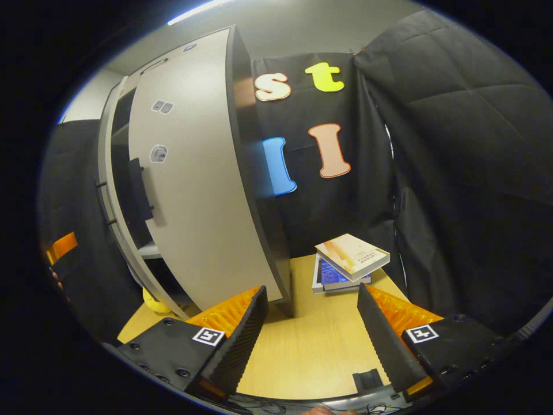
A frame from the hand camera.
In the comparison between the spot at pixel (329, 260) and the spot at pixel (384, 191), the closer to the camera is the spot at pixel (329, 260).
The depth of the spot at pixel (325, 325) is 408 mm.
The real-world distance between the spot at pixel (384, 191) and the spot at pixel (279, 205) is approximately 513 mm.
The spot at pixel (390, 325) is at a depth of 66 mm.
Of the two, the spot at pixel (279, 205) and the spot at pixel (453, 136), the one nearest the camera is the spot at pixel (453, 136).
The direct distance between the spot at pixel (329, 260) and the spot at pixel (343, 158) works out to 540 mm.
The 3D distance between the spot at pixel (325, 325) and the spot at pixel (390, 325) comes to 464 mm.
Seen from the camera, the spot at pixel (343, 158) lies at a depth of 813 mm.
